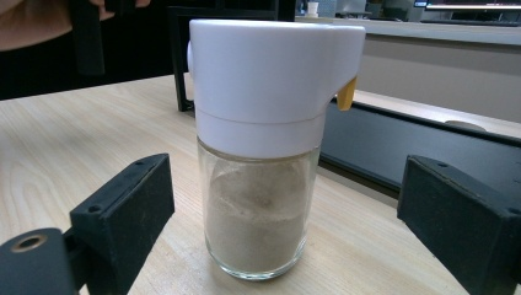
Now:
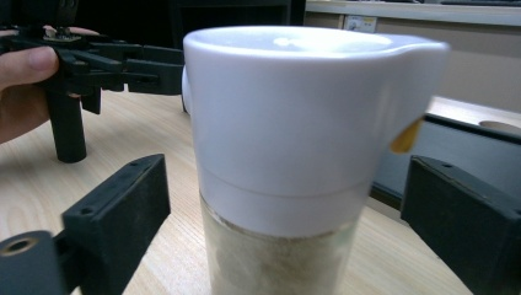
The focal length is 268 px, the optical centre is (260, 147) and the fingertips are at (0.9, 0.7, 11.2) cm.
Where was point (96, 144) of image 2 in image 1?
[97, 135]
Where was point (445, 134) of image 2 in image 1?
[424, 132]
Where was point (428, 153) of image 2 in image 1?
[414, 149]
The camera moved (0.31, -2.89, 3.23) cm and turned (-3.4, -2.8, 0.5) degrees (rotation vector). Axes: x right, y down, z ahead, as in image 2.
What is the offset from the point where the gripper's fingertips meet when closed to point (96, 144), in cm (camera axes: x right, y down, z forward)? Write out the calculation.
Same point in image 1: (97, 135)
Lens distortion: small
Without the rotation = (97, 135) rotated by (3.4, 2.8, -0.5) degrees = (114, 121)
Shift in y = 121 - 144 = -23 px
Pixels from centre = 121 - 147 = -26 px
Depth = (focal length * move down - pixels from centre * move ahead) / shift = (268 * (-2.89) - (-26) * 3.23) / (-23) = (-774.52 - (-83.98)) / (-23) = -690.54 / (-23) = 30.0 cm
Right of the camera = (x - centre x) * depth / focal length = (96 - 260) * 30.0 / 268 = -18.4 cm
Down from the camera = (y - centre y) * depth / focal length = (144 - 147) * 30.0 / 268 = -0.3 cm
Offset = (right, down, depth) - fingertips = (-18.4, -0.3, 30.0) - (0.9, 0.7, 11.2) = (-19.3, -1.0, 18.8) cm
Would the fingertips close on that exact spot? no
